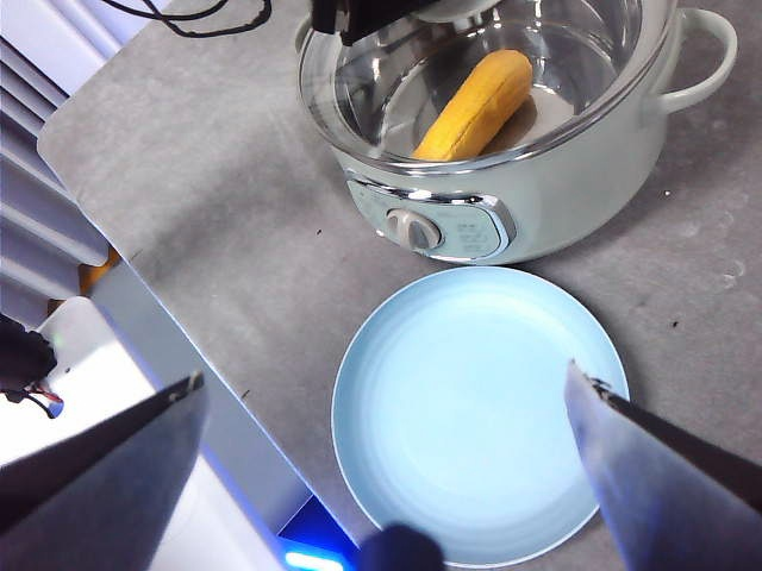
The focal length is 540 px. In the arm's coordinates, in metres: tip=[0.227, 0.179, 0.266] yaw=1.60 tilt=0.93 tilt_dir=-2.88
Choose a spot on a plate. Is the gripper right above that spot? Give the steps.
Plate: pixel (476, 406)
Spot straight below the gripper: (498, 514)
Gap right in the picture ~ -0.008 m
Gap up in the picture ~ 0.069 m
Picture right, in the arm's axes = (cos(yaw), sin(yaw)) = (cos(1.60), sin(1.60)) = (-0.029, 1.000)
Picture up, in the arm's axes = (-sin(yaw), cos(yaw)) = (-1.000, -0.029)
Move = gap right * picture right + gap up * picture up = -0.008 * (-0.029, 1.000) + 0.069 * (-1.000, -0.029) = (-0.069, -0.010) m
New position = tip + move = (0.227, 0.179) + (-0.069, -0.010) = (0.158, 0.169) m
Length of the move = sqrt((-0.069)**2 + (-0.010)**2) = 0.070 m
Lined up (within 0.02 m)? 0.070 >= 0.02, so no
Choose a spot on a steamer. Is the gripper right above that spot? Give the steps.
Steamer: pixel (572, 202)
Spot straight below the gripper: (498, 514)
Gap right in the picture ~ 0.070 m
Gap up in the picture ~ 0.169 m
Picture right, in the arm's axes = (cos(yaw), sin(yaw)) = (cos(1.60), sin(1.60)) = (-0.029, 1.000)
Picture up, in the arm's axes = (-sin(yaw), cos(yaw)) = (-1.000, -0.029)
Move = gap right * picture right + gap up * picture up = 0.070 * (-0.029, 1.000) + 0.169 * (-1.000, -0.029) = (-0.171, 0.065) m
New position = tip + move = (0.227, 0.179) + (-0.171, 0.065) = (0.056, 0.244) m
Length of the move = sqrt((-0.171)**2 + 0.065**2) = 0.183 m
Lined up (within 0.02 m)? 0.183 >= 0.02, so no
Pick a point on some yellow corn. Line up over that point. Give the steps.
Yellow corn: pixel (475, 107)
Spot straight below the gripper: (498, 514)
Gap right in the picture ~ 0.017 m (measured in the arm's xy plane; from this camera angle, the point appears left of the landing spot)
Gap up in the picture ~ 0.257 m
Picture right, in the arm's axes = (cos(yaw), sin(yaw)) = (cos(1.60), sin(1.60)) = (-0.029, 1.000)
Picture up, in the arm's axes = (-sin(yaw), cos(yaw)) = (-1.000, -0.029)
Move = gap right * picture right + gap up * picture up = 0.017 * (-0.029, 1.000) + 0.257 * (-1.000, -0.029) = (-0.257, 0.010) m
New position = tip + move = (0.227, 0.179) + (-0.257, 0.010) = (-0.030, 0.189) m
Length of the move = sqrt((-0.257)**2 + 0.010**2) = 0.257 m
Lined up before the move (within 0.02 m)? 0.257 >= 0.02, so no
